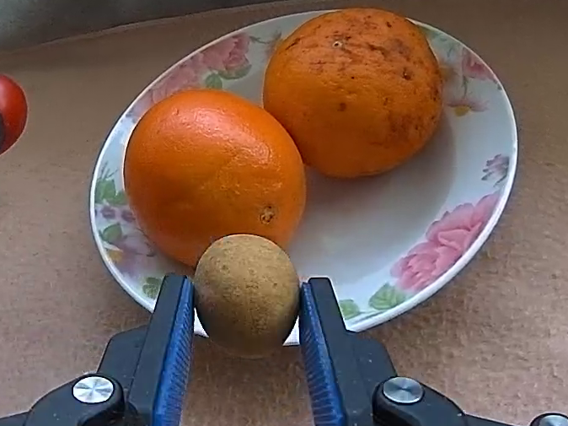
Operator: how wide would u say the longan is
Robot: 2.4 cm
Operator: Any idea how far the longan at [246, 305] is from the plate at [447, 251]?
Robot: 7.9 cm
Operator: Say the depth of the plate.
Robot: 15.6 cm
